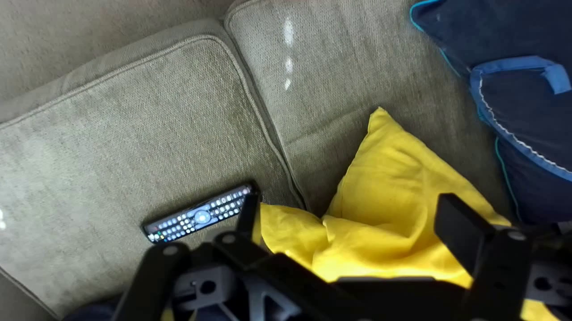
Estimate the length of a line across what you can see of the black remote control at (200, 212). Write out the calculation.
Physical size ≈ 4.4 cm
Edge pixels: (197, 203), (206, 226)
Size in the image = √((206 − 197)² + (226 − 203)²) = 25 px
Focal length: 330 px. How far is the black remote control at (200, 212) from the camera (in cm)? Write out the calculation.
Depth = focal length × physical size / size in the image = 330 × 4.4 / 25 = 58.1 cm
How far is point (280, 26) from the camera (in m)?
0.49
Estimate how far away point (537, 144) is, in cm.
42.6
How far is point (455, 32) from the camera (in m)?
0.42
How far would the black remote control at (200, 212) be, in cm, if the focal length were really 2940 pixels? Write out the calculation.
Depth = focal length × physical size / size in the image = 2940 × 4.4 / 25 = 517.4 cm
